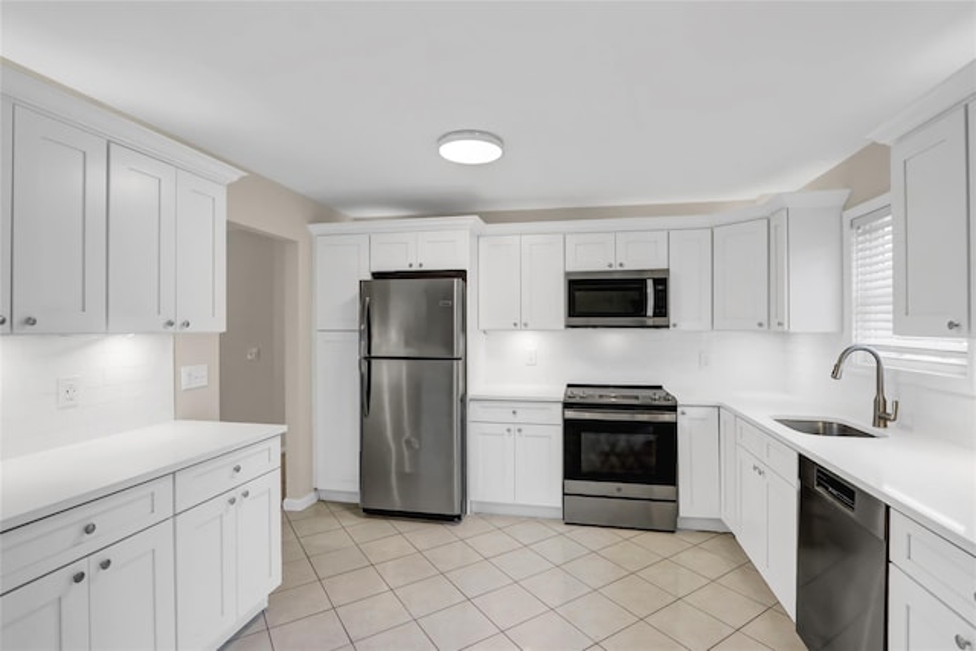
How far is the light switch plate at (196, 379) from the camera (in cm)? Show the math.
Opposite edges: (179, 377), (208, 377)
Physical size ~ 16.2 cm
Size in pixels = 208 - 179 = 29 px
Focal length ~ 470 px
Distance = focal length * physical size / size in pixels = 470 * 16.2 / 29 = 262.6 cm
